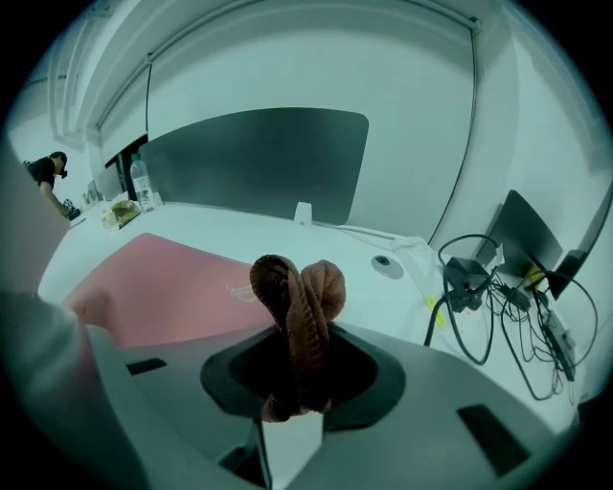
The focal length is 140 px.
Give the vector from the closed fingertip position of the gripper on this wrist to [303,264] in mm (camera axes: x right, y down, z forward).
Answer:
(1, -25, 133)

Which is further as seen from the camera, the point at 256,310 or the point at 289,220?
the point at 289,220

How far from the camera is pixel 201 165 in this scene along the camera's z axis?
314 mm

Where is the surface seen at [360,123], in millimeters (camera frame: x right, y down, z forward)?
(99, -230, 210)

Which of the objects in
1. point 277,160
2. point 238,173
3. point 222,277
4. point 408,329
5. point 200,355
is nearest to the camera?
point 200,355

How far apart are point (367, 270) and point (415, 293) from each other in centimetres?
9.2

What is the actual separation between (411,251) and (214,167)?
505mm

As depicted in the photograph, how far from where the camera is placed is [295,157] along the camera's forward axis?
0.272 metres

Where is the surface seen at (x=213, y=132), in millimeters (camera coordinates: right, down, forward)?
(-227, -280, 259)

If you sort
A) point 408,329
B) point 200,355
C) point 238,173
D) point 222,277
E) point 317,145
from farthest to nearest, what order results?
point 238,173 > point 317,145 > point 222,277 > point 408,329 > point 200,355

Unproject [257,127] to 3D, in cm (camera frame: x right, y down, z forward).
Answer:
(-10.5, -25.5, 24.6)

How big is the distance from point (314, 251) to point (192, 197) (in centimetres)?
43.7

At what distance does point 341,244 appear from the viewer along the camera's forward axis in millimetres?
300

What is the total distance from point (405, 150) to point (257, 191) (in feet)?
1.699

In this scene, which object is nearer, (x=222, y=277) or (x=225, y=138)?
(x=222, y=277)

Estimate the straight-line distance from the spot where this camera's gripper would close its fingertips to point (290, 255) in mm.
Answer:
157

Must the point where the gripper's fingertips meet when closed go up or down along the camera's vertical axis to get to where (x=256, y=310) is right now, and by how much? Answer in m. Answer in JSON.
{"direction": "down", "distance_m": 0.022}

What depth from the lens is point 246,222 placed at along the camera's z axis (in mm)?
340

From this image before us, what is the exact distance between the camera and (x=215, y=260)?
22.2cm

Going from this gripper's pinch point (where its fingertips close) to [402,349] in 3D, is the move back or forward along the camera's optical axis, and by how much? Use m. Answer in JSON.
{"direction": "back", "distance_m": 0.049}

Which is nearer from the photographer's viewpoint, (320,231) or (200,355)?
(200,355)

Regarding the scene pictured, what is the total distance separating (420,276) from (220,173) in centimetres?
50.5

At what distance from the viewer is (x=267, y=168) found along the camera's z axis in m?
0.297

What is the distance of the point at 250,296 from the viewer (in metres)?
0.177

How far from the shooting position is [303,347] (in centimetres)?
7.2

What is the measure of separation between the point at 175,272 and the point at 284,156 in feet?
0.983

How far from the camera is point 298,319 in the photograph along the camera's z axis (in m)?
0.072
